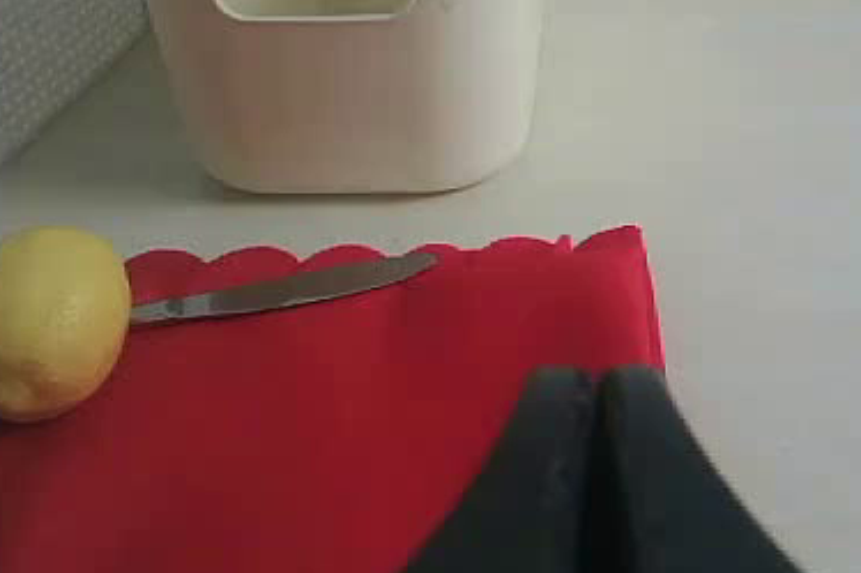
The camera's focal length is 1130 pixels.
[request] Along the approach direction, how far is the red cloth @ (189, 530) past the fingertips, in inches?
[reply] 7.1 inches forward.
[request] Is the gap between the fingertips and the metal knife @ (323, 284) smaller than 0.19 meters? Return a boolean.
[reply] False
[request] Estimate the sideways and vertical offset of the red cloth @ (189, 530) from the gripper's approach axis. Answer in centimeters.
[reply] 11.9 centimeters to the left, then 15.8 centimeters down.
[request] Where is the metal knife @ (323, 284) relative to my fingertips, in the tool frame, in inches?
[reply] 4.0 inches to the left, then 5.4 inches down, then 11.6 inches forward.
